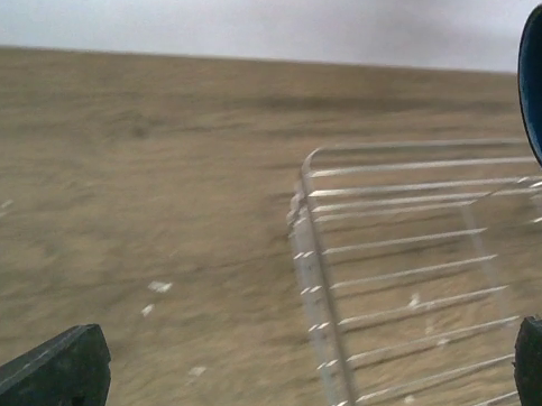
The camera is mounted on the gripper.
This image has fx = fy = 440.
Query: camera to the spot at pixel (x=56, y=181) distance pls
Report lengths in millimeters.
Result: 373mm
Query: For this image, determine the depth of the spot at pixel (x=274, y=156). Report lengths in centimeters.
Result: 43.8cm
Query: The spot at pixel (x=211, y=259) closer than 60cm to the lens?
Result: yes
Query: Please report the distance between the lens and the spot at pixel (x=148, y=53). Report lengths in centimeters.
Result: 44.9cm
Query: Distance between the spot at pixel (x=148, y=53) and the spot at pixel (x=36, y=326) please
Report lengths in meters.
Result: 0.271m
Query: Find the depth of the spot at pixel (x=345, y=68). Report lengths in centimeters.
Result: 51.5cm
